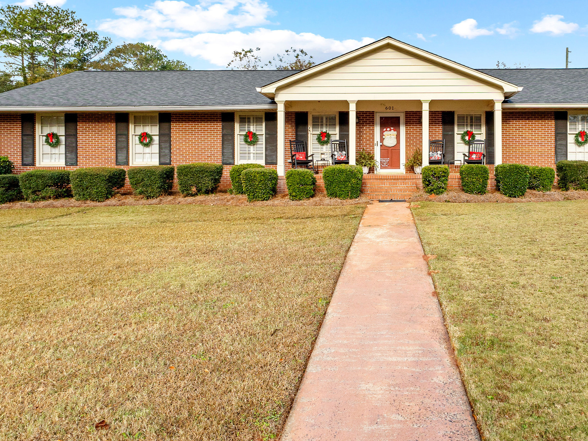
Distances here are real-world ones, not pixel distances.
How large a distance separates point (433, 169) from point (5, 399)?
10.8 metres

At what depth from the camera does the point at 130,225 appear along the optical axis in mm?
10349

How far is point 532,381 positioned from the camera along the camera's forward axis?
280 cm

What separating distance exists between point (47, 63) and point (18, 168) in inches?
1067

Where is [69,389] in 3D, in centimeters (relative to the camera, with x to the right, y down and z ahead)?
(-137, 105, 337)

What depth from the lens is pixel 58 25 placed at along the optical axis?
38463mm

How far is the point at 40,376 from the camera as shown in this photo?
11.9ft

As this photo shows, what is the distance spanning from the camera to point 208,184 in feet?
46.8

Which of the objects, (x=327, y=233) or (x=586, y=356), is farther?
(x=327, y=233)

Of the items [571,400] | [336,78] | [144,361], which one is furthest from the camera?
[336,78]

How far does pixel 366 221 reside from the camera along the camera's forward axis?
9.34 m

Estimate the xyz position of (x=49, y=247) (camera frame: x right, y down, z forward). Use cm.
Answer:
(-381, 34, 829)

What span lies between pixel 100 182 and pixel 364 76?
8.35 m

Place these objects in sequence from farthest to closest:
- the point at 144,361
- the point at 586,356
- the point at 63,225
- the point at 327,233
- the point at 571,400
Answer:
the point at 63,225
the point at 327,233
the point at 144,361
the point at 586,356
the point at 571,400

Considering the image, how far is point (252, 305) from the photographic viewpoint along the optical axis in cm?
468

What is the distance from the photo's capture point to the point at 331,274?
221 inches

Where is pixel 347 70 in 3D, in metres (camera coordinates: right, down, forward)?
(1.75, -4.78, 13.64)

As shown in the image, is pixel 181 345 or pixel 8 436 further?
pixel 181 345

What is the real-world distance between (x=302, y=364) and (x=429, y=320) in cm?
132

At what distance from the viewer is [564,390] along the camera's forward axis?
105 inches

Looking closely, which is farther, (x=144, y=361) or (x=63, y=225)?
(x=63, y=225)

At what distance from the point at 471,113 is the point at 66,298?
1343 centimetres

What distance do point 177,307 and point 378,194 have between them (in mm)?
8919
